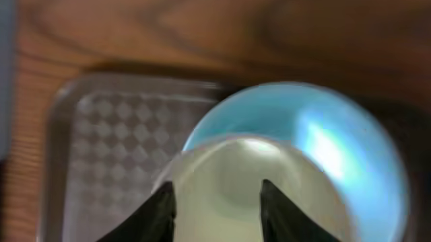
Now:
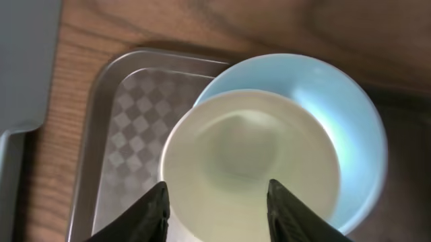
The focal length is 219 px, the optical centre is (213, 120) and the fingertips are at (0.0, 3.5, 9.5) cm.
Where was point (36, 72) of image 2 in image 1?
out of view
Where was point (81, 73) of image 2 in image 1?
[40, 100]
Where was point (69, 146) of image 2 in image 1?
[34, 176]
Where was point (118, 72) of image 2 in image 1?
[71, 100]
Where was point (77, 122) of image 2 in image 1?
[38, 151]
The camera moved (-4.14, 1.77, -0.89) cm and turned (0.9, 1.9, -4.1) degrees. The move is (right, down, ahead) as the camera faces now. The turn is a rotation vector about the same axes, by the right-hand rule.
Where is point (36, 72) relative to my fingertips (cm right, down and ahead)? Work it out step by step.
Match in image 1: out of view, so can't triangulate
Estimated depth ≈ 19.1 cm
Right of the camera ≈ -15.6 cm
Down from the camera ≈ -4.2 cm
Offset = (right, down, depth) - fingertips = (-15.6, -4.2, 19.1) - (0.0, 3.5, 9.5) = (-15.6, -7.7, 9.6) cm
If I closed now, would that point be between the fingertips? no
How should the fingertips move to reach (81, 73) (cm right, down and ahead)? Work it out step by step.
Match in image 1: (40, 100)
Lens distortion: small
Corrected for the turn = (40, 100) rotated by (-0.9, -1.9, 4.1) degrees = (30, 90)
Shift in x = 30 - 81 = -51 px
Pixels from centre = 30 - 213 = -183 px
Depth = (focal length * move right - pixels from centre * move ahead) / shift = (219 * (-4.14) - (-183) * (-0.89)) / (-51) = (-906.66 - 162.87) / (-51) = -1069.53 / (-51) = 21.0 cm
Right of the camera = (x - centre x) * depth / focal length = (81 - 213) * 21.0 / 219 = -12.7 cm
Down from the camera = (y - centre y) * depth / focal length = (73 - 120) * 21.0 / 219 = -4.5 cm
Offset = (right, down, depth) - fingertips = (-12.7, -4.5, 21.0) - (0.0, 3.5, 9.5) = (-12.7, -8.0, 11.5) cm
If I closed now, would that point be between the fingertips? no
